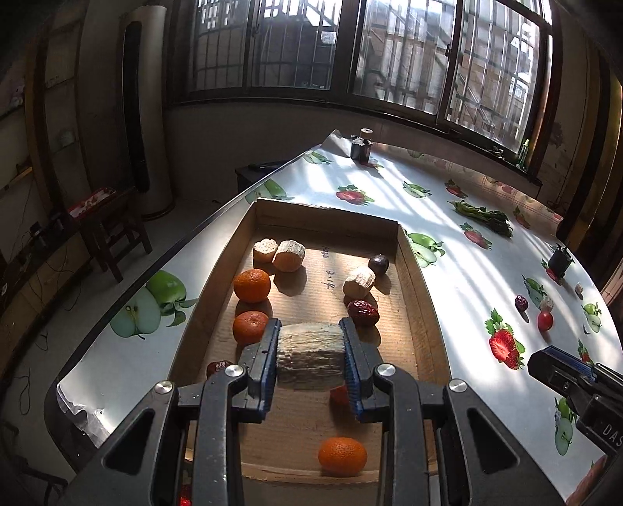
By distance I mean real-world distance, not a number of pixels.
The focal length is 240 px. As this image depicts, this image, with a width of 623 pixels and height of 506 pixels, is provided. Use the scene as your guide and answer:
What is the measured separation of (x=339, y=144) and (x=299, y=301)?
1.885 feet

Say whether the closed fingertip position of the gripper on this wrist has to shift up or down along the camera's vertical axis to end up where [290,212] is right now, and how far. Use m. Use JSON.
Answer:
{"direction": "up", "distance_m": 0.102}

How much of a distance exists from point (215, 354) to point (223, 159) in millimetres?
1682

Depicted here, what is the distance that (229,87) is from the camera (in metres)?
1.31

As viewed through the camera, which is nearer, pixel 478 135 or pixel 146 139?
pixel 478 135

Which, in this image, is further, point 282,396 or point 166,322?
point 166,322

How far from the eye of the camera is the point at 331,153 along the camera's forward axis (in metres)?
0.64

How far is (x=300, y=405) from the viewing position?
16.1 cm

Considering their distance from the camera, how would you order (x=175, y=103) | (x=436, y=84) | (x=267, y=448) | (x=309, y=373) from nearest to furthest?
(x=309, y=373)
(x=267, y=448)
(x=436, y=84)
(x=175, y=103)

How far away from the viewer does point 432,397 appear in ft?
0.22

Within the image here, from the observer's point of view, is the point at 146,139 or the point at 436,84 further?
the point at 146,139

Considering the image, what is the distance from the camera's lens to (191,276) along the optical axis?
23.9 centimetres

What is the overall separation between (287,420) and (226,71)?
205.0 centimetres

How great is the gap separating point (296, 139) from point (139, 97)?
3.784 ft

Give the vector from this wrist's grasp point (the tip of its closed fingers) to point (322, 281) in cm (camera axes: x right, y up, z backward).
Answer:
(1.3, 1.3, -13.0)

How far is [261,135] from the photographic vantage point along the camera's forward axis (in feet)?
4.47

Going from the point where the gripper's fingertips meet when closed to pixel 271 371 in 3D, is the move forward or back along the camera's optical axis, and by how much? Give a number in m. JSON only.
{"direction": "back", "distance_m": 0.044}

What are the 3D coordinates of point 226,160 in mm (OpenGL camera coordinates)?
(-603, 729, -1545)

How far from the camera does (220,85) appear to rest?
4.532ft

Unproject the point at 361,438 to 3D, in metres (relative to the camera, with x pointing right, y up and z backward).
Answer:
(0.039, -0.134, -0.143)

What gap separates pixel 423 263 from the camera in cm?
31.5

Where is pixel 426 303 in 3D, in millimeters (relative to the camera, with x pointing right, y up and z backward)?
(116, -41, -217)

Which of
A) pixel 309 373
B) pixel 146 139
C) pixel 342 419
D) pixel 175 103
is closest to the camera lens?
pixel 309 373

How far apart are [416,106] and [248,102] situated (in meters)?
1.03

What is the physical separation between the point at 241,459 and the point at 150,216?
1960 millimetres

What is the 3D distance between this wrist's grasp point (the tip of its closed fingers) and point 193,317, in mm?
101

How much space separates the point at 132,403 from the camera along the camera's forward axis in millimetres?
130
